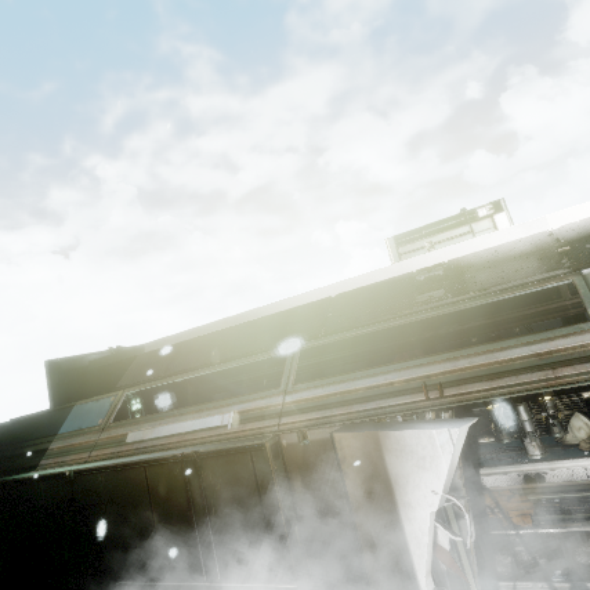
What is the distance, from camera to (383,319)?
6669mm

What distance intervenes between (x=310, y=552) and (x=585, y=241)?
5105 millimetres

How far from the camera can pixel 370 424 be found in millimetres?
4596

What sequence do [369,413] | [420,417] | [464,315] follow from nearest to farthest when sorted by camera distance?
[420,417] → [369,413] → [464,315]

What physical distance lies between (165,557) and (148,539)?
33 centimetres

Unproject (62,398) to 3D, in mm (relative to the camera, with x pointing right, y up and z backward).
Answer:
(-5374, -2353, -10576)

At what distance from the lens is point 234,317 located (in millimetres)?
9304

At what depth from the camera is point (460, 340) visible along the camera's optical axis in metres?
12.2

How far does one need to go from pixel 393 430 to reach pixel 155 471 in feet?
11.6

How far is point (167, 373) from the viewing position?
8863 millimetres

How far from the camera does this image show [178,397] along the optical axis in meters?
13.9

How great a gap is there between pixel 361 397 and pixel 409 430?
1.22 meters

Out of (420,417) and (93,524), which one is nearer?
(420,417)

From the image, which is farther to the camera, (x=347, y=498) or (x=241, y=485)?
(x=241, y=485)

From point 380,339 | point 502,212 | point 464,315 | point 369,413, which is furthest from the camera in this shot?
point 380,339

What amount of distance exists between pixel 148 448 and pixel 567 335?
552 cm

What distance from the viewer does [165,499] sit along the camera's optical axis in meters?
6.05

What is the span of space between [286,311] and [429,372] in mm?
3861

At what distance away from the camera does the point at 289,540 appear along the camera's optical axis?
5212 millimetres

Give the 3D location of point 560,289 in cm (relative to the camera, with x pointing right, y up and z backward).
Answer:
(578, 15, -971)

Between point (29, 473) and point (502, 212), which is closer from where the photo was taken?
point (29, 473)

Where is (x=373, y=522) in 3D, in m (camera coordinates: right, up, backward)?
(0.74, -2.11, -4.44)

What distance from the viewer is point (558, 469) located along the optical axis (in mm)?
9598
